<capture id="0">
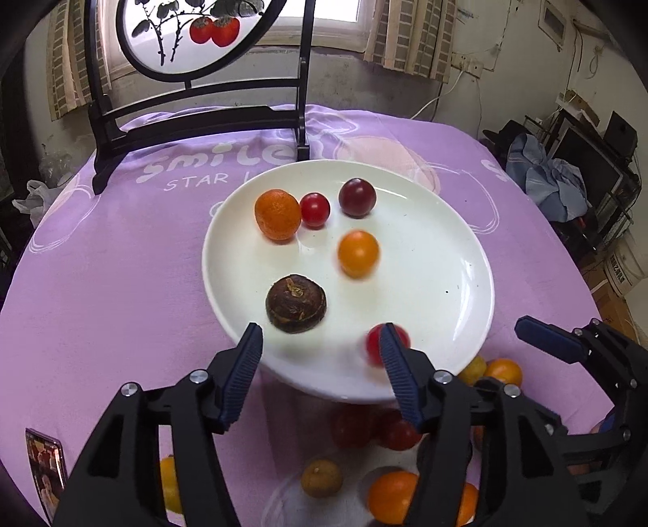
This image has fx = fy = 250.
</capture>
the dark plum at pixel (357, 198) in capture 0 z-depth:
0.235 m
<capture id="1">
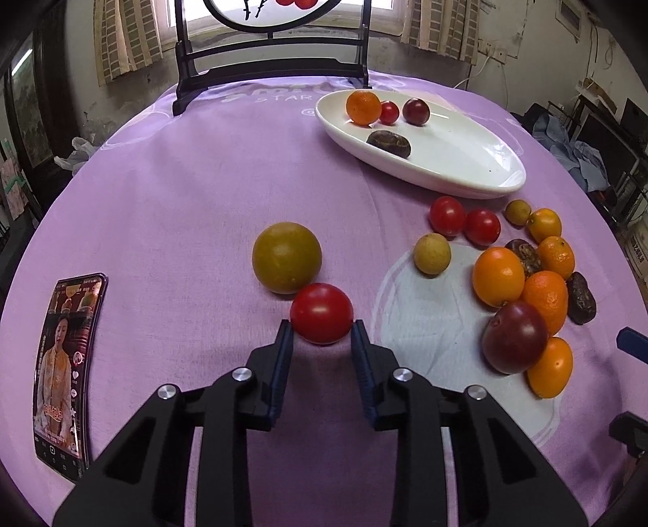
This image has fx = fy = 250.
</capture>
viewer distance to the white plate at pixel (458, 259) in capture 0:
0.225 m
